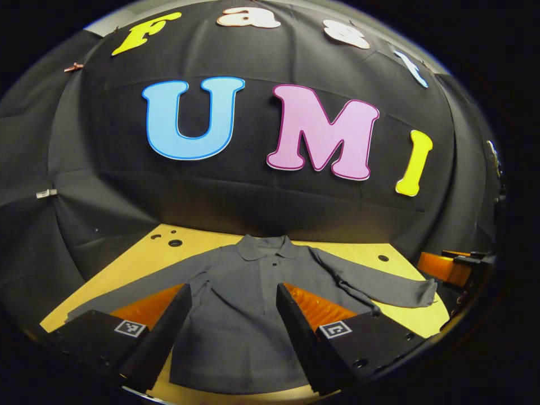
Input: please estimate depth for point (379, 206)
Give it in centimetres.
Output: approx. 62.9cm
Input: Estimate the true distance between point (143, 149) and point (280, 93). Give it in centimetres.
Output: approx. 49.6cm
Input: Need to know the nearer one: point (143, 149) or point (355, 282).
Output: point (355, 282)
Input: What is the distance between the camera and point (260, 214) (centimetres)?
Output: approx. 63.4cm
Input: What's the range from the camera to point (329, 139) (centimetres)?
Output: approx. 49.9cm
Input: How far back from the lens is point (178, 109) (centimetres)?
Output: approx. 43.4cm
